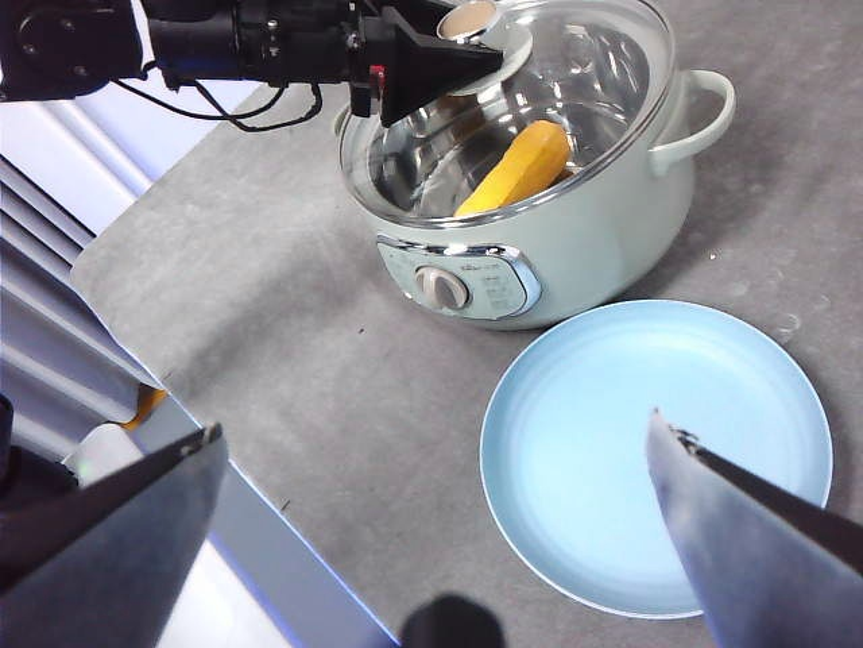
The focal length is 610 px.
1. State the gripper-frame displacement from the fingertips to the plate at (647,447). Roughly is fine.
Right: 5 cm, then down: 0 cm, then back: 0 cm.
2. State the gripper-frame displacement from the fingertips to the corn at (519,165). Roughly is fine.
Right: 6 cm, then up: 2 cm, then forward: 35 cm.
3. What is the forward (approach-axis) distance from the jaw tips to the steamer at (593,218)? Roughly is fine.
25 cm.
4. is the gripper right of the steamer at (593,218)
No.
